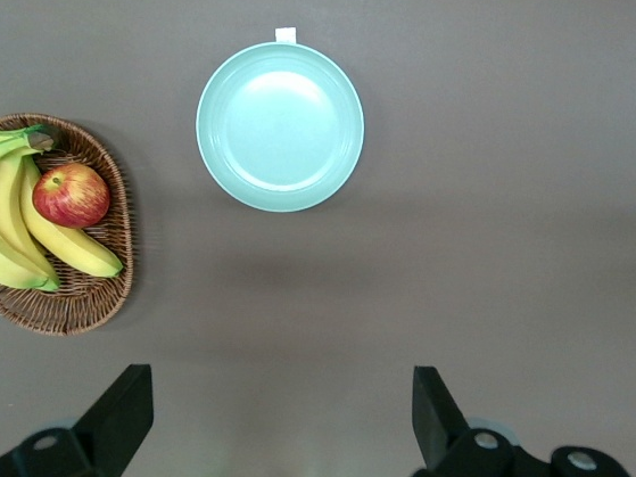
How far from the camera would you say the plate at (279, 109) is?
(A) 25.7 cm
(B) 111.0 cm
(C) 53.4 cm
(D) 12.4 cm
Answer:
C
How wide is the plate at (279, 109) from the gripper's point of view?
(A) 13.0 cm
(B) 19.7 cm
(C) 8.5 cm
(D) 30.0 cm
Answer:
B
